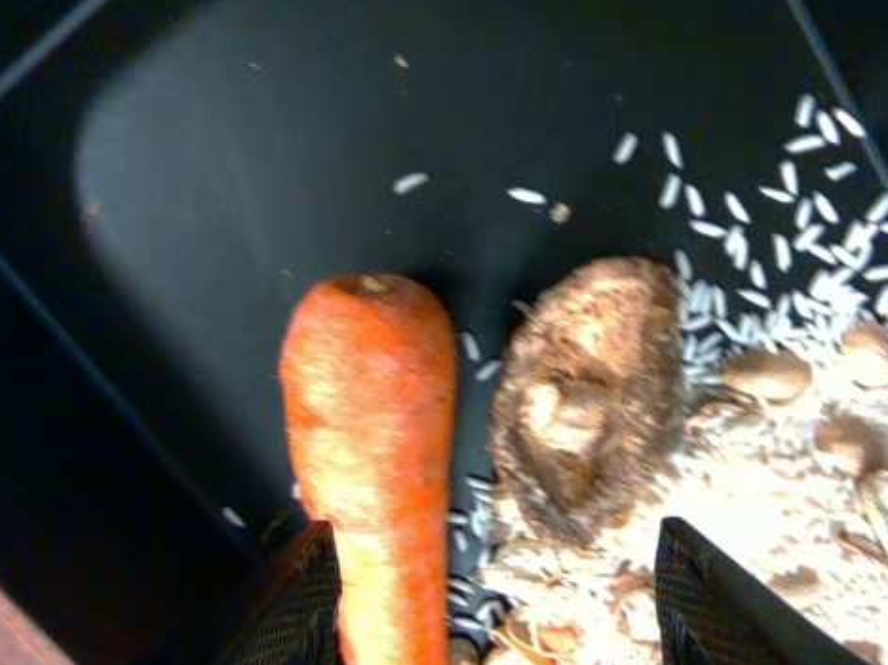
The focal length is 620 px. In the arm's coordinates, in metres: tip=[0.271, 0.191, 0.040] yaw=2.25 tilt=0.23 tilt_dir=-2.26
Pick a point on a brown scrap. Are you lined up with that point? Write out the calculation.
Brown scrap: pixel (586, 398)
Going straight down, the gripper lands at: (503, 475)
Gap right in the image ≈ 0.016 m
Gap up in the image ≈ 0.018 m
Image right, in the arm's axes = (cos(yaw), sin(yaw)) = (cos(2.25), sin(2.25)) = (-0.628, 0.778)
Image up, in the arm's axes = (-sin(yaw), cos(yaw)) = (-0.778, -0.628)
Move = gap right * image right + gap up * image up = 0.016 * (-0.628, 0.778) + 0.018 * (-0.778, -0.628) = (-0.024, 0.001) m
New position = tip + move = (0.271, 0.191) + (-0.024, 0.001) = (0.247, 0.192) m
Distance to move = sqrt((-0.024)^2 + 0.001^2) = 0.024 m
Lined up (within 0.02 m)? 0.024 >= 0.02, so no
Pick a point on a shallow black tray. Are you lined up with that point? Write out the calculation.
Shallow black tray: pixel (179, 219)
Going straight down, the gripper lands at: (503, 475)
Gap right in the image ≈ -0.071 m
Gap up in the image ≈ 0.048 m
Image right, in the arm's axes = (cos(yaw), sin(yaw)) = (cos(2.25), sin(2.25)) = (-0.628, 0.778)
Image up, in the arm's axes = (-sin(yaw), cos(yaw)) = (-0.778, -0.628)
Move = gap right * image right + gap up * image up = -0.071 * (-0.628, 0.778) + 0.048 * (-0.778, -0.628) = (0.007, -0.085) m
New position = tip + move = (0.271, 0.191) + (0.007, -0.085) = (0.278, 0.106) m
Distance to move = sqrt(0.007^2 + (-0.085)^2) = 0.085 m
Lined up (within 0.02 m)? 0.085 >= 0.02, so no
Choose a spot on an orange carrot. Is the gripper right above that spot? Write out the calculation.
Orange carrot: pixel (371, 447)
Going straight down, the gripper lands at: (503, 475)
Gap right in the image ≈ -0.022 m
Gap up in the image ≈ 0.011 m
Image right, in the arm's axes = (cos(yaw), sin(yaw)) = (cos(2.25), sin(2.25)) = (-0.628, 0.778)
Image up, in the arm's axes = (-sin(yaw), cos(yaw)) = (-0.778, -0.628)
Move = gap right * image right + gap up * image up = -0.022 * (-0.628, 0.778) + 0.011 * (-0.778, -0.628) = (0.005, -0.024) m
New position = tip + move = (0.271, 0.191) + (0.005, -0.024) = (0.276, 0.167) m
Distance to move = sqrt(0.005^2 + (-0.024)^2) = 0.025 m
Lined up (within 0.02 m)? 0.025 >= 0.02, so no
